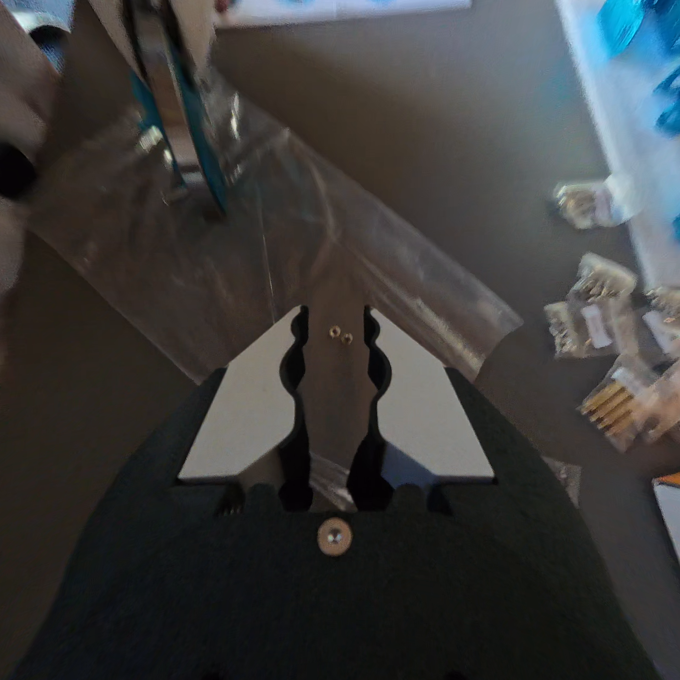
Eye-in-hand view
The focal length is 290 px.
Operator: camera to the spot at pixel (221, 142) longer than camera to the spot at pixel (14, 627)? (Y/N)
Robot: Y
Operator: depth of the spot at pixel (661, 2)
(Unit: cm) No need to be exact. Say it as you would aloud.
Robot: twenty-seven centimetres
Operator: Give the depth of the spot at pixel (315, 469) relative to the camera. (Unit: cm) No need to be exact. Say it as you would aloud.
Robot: seventeen centimetres
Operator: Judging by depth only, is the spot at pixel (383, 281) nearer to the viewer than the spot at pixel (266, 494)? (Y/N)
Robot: N
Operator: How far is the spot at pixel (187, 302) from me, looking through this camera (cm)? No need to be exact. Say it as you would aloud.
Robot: nineteen centimetres
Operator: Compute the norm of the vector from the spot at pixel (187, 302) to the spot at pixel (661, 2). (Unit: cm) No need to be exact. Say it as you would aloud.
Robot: fifty-one centimetres
